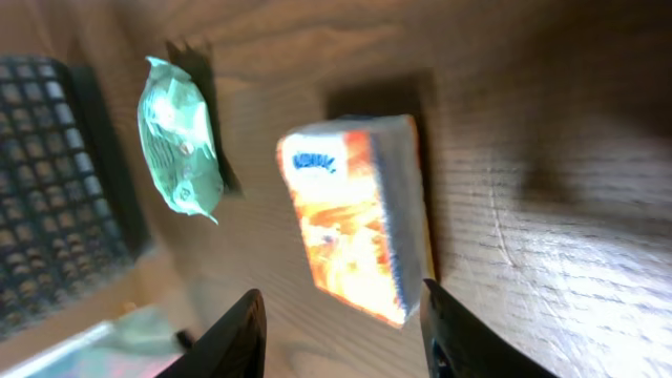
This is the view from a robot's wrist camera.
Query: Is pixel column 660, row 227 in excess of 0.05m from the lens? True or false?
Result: true
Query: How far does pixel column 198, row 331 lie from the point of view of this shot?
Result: Roughly 0.544m from the viewpoint.
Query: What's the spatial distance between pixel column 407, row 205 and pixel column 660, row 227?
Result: ~0.064m
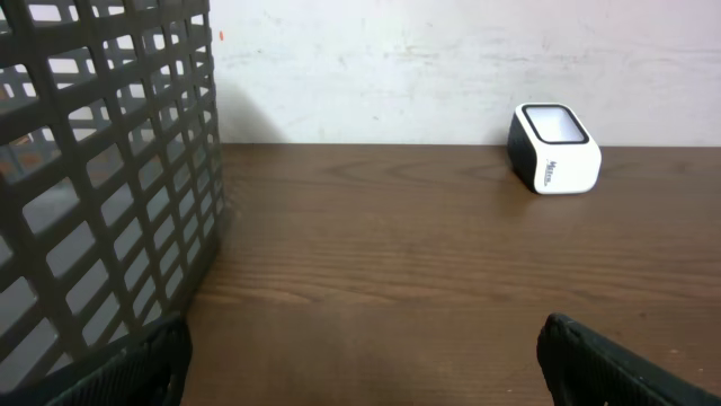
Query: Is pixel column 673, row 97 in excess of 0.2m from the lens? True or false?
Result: true
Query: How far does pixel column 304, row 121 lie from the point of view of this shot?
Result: Roughly 0.601m from the viewpoint.
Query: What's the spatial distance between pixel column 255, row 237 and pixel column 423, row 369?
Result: ~0.224m
